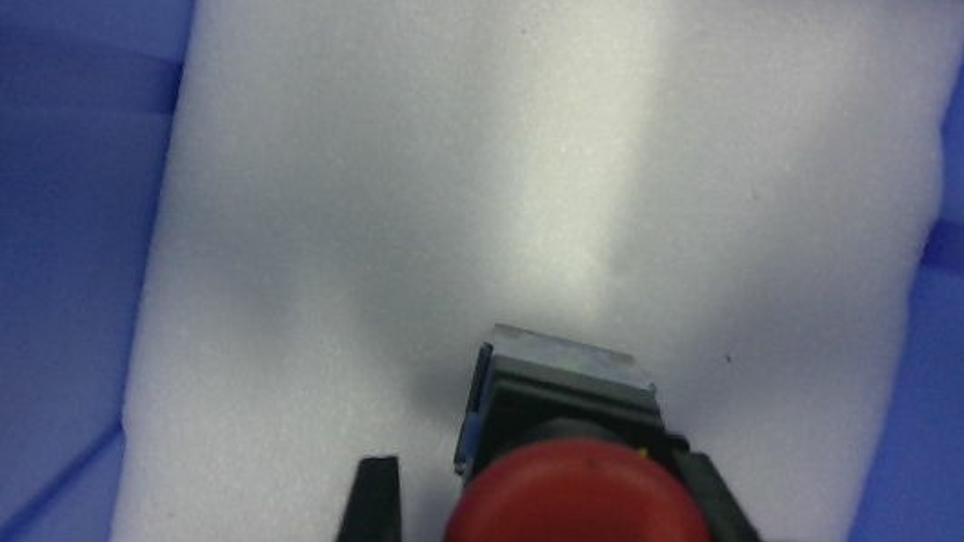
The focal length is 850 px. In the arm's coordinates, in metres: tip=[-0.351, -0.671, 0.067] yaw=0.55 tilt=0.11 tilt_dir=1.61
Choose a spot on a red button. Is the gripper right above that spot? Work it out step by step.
Red button: at (577, 537)
Spot straight below the gripper: (531, 500)
Offset right in the picture ~ 0.004 m
Offset up in the picture ~ 0.006 m, after correcting for the viewing angle (in raw pixels, the point is below the landing spot)
Picture right, in the arm's axes = (cos(yaw), sin(yaw)) = (cos(0.55), sin(0.55)) = (0.853, 0.523)
Picture up, in the arm's axes = (-sin(yaw), cos(yaw)) = (-0.523, 0.853)
Move = offset right * picture right + offset up * picture up = 0.004 * (0.853, 0.523) + 0.006 * (-0.523, 0.853) = (0.000, 0.007) m
Goal = tip + move = (-0.351, -0.671) + (0.000, 0.007) = (-0.351, -0.664) m
Length of the move = sqrt(0.000**2 + 0.007**2) = 0.007 m
Lined up (within 0.02 m)? 0.007 < 0.02, so yes
